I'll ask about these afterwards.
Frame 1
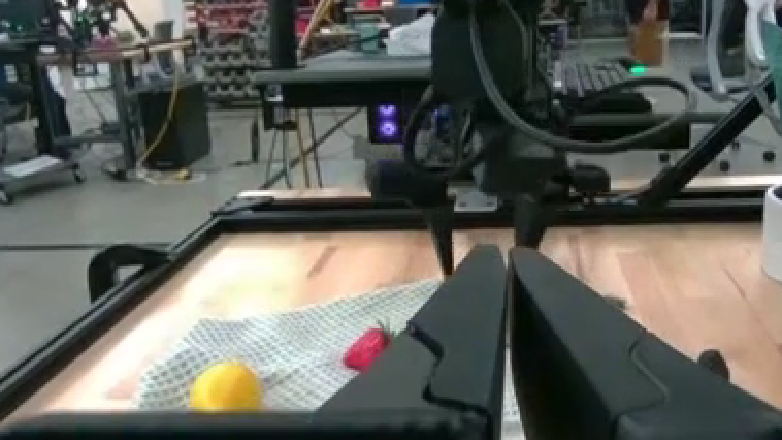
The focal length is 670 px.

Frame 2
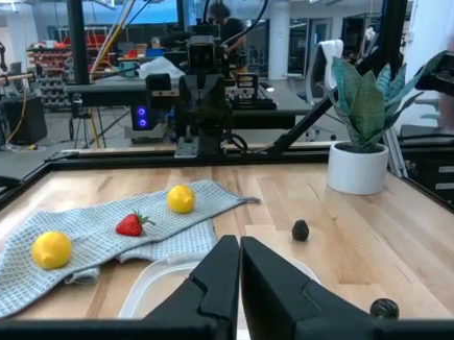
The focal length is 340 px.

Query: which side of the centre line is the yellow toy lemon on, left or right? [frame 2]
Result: left
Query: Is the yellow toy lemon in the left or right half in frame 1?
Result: left
